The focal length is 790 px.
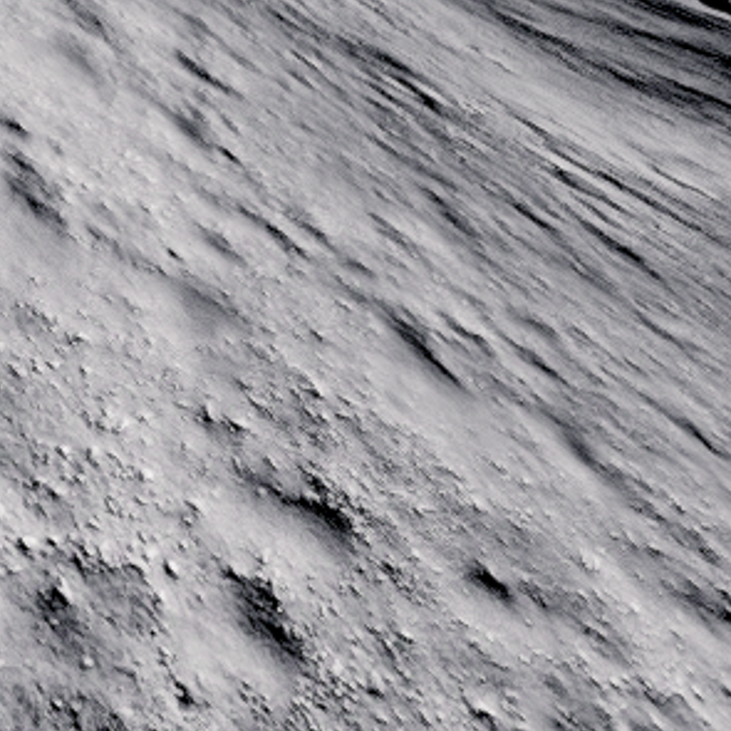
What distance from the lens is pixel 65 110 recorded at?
8136 mm

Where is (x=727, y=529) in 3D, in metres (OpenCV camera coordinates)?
(3.52, 1.52, 8.96)

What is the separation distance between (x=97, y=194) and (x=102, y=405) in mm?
2846

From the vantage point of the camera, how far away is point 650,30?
175 feet

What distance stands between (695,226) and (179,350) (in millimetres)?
17235

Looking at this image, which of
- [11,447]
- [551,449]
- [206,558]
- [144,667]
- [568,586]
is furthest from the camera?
[551,449]

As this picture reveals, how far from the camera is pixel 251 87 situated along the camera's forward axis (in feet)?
40.9

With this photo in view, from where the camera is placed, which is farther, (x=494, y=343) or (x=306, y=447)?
(x=494, y=343)

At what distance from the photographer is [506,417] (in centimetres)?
837

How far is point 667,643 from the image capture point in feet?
22.8

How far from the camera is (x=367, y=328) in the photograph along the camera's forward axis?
26.9ft

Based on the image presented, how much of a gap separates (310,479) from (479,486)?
1.78 metres

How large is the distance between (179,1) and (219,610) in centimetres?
1334

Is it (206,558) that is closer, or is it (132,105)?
(206,558)

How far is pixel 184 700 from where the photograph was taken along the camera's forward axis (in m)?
4.17

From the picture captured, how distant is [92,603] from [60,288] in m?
2.62

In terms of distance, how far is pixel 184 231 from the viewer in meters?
7.65

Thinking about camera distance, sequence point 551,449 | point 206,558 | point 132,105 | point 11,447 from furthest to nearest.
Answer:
point 132,105, point 551,449, point 206,558, point 11,447

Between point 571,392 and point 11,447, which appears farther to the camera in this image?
point 571,392

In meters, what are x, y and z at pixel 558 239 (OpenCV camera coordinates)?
(3.30, -2.30, 14.33)

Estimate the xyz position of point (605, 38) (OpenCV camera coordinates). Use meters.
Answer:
(13.57, -18.79, 45.14)

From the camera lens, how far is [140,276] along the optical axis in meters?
6.62

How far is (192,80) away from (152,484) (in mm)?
8083
